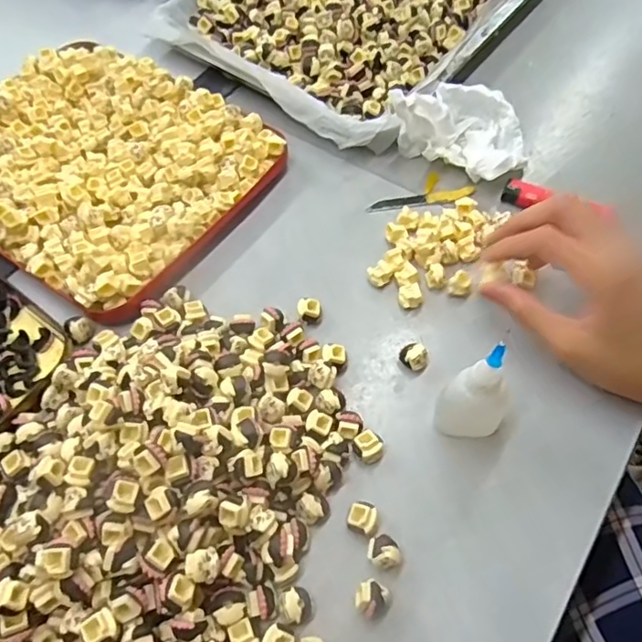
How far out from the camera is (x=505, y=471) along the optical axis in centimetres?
32.1

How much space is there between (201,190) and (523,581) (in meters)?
0.321

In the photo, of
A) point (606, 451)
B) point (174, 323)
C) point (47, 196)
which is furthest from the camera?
point (47, 196)

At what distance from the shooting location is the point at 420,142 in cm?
43.6

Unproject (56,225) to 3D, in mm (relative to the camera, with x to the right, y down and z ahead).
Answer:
(-179, -65, 387)

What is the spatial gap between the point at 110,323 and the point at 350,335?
0.153 meters

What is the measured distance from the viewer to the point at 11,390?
0.342 m

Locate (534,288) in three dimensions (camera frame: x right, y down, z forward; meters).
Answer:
(0.141, -0.022, 0.377)

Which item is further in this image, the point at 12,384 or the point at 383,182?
the point at 383,182

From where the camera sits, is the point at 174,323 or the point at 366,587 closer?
the point at 366,587

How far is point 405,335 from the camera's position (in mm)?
369

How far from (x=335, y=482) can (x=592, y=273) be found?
18.0 centimetres

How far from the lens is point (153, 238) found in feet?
1.275

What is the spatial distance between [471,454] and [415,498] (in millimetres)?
42

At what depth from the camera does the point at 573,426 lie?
0.333 m

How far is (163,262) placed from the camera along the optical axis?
38.6 centimetres

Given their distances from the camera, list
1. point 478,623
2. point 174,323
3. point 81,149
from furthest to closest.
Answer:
point 81,149
point 174,323
point 478,623

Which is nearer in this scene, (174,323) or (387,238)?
(174,323)

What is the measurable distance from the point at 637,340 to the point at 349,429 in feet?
0.543

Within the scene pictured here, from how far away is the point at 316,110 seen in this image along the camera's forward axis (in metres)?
0.442

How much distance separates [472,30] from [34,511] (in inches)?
19.31

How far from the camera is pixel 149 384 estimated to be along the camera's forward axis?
0.319m

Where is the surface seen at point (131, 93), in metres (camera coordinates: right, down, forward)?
(-0.154, -0.186, 0.463)
